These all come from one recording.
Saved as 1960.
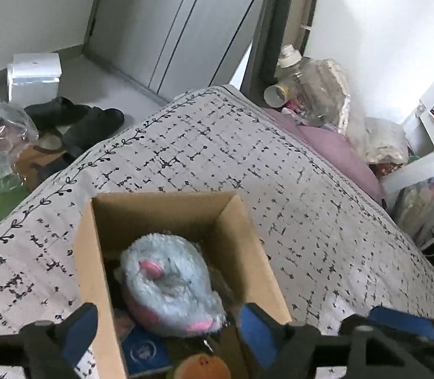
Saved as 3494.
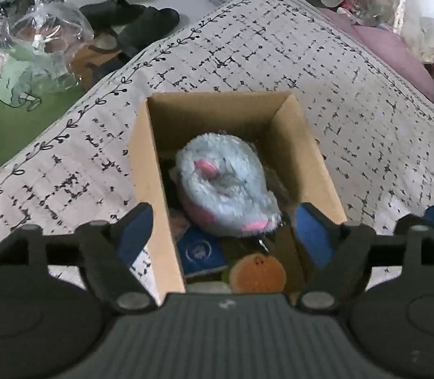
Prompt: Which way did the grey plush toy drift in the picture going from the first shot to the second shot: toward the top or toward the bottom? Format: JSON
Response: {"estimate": "toward the top"}

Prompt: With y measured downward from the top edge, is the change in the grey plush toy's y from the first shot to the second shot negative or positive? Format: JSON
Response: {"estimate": "negative"}

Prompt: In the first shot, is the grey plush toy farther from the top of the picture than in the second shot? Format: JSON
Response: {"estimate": "yes"}

